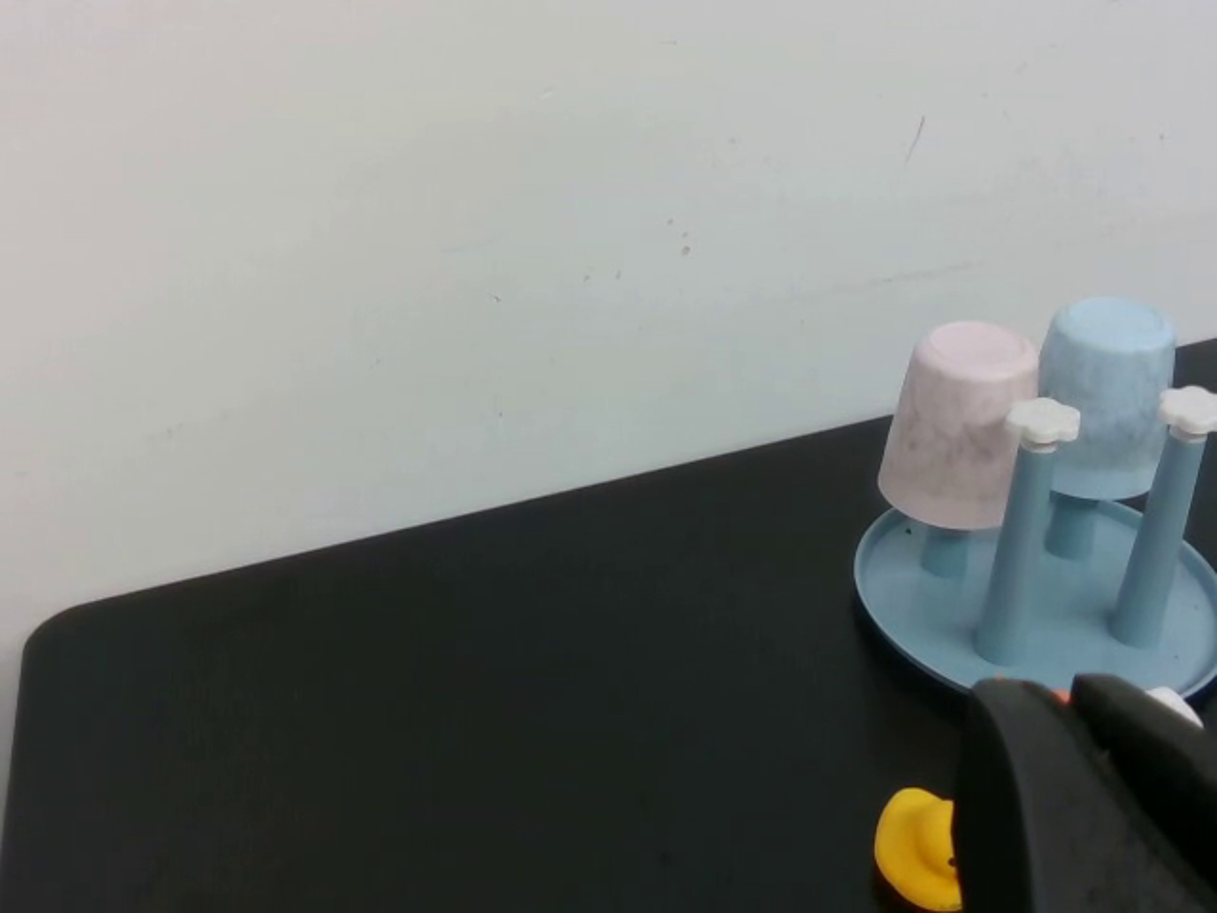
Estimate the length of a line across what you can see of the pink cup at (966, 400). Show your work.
Physical size ≈ 10.6 cm
Edge pixels: (931, 526), (988, 324)
Apparent size = sqrt((988 - 931)^2 + (526 - 324)^2) = 210 px
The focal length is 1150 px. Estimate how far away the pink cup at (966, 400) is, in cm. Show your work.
Distance from the camera = focal length * physical size / apparent size = 1150 * 10.6 / 210 = 58.0 cm
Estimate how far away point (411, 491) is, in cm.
69.2
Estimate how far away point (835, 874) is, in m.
0.480
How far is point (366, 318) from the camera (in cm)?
62.3
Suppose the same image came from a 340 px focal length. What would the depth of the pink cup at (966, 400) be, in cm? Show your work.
Distance from the camera = focal length * physical size / apparent size = 340 * 10.6 / 210 = 17.2 cm
